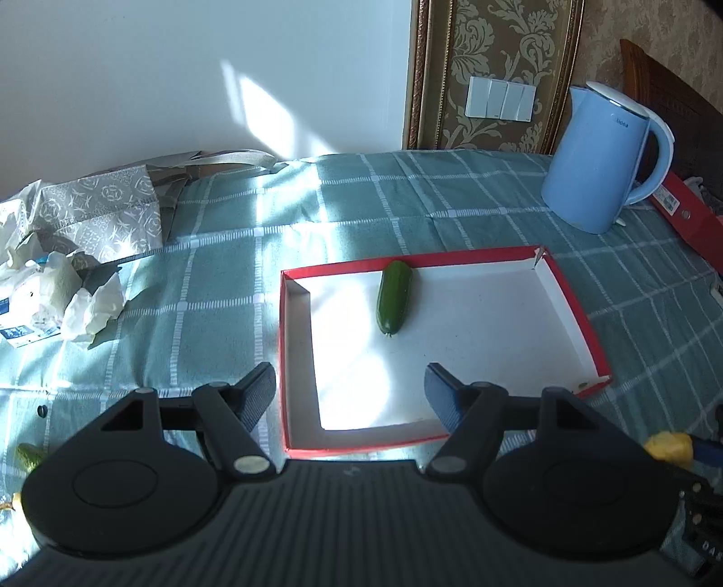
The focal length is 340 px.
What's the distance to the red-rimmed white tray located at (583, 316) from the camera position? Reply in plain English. Somewhere near 0.301 m.
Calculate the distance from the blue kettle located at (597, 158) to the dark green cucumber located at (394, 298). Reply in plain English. Close to 0.395 m.
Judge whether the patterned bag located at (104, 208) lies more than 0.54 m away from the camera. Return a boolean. False
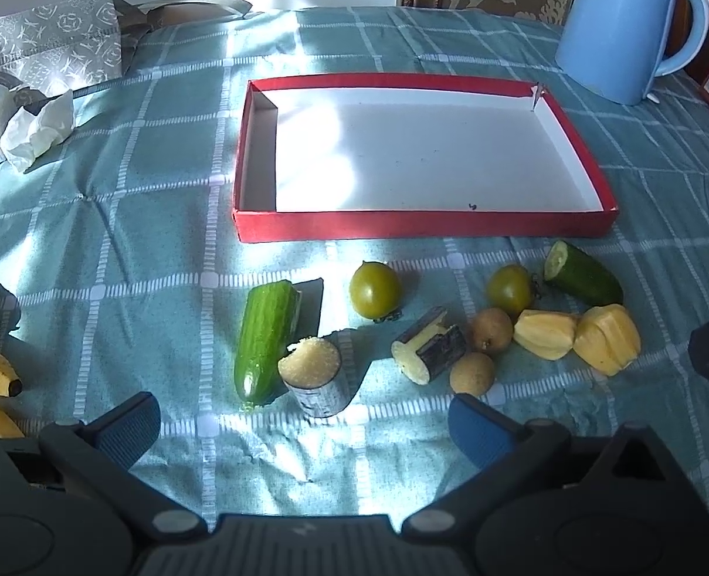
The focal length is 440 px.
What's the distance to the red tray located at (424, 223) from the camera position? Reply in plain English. Somewhere near 0.311 m.
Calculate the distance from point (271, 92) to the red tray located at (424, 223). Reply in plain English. Close to 0.217 m.
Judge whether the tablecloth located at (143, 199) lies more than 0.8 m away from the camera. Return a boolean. False
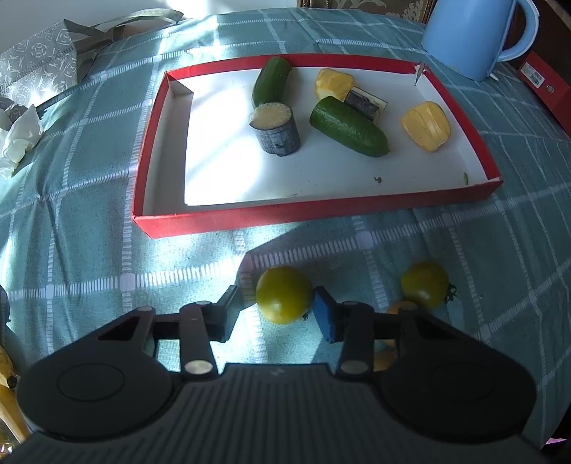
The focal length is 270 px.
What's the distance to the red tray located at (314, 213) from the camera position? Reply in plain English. Somewhere near 0.181 m.
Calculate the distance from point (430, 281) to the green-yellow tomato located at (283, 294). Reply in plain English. Close to 0.097 m.
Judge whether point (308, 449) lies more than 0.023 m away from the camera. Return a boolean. True
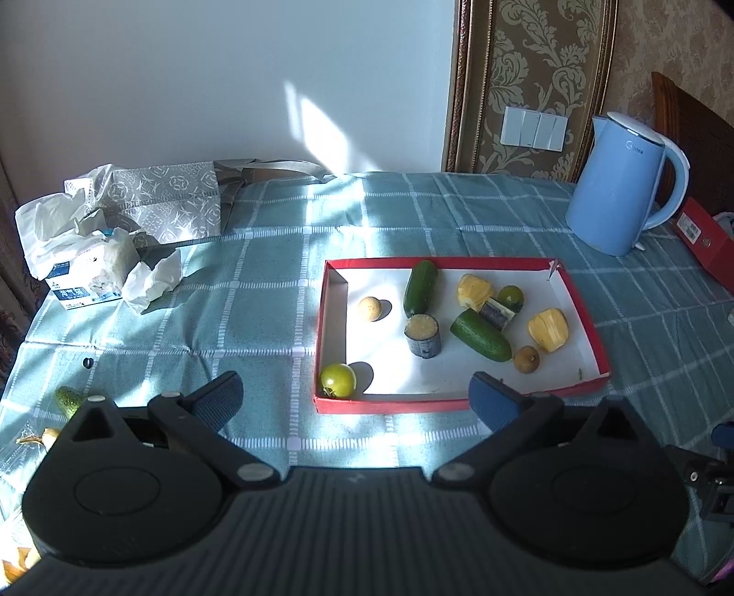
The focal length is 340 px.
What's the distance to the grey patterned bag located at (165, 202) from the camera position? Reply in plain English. Somewhere near 0.462 m.
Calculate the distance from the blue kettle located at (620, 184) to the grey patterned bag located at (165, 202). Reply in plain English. Close to 0.728 m.
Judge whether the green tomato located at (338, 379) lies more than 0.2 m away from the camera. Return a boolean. True
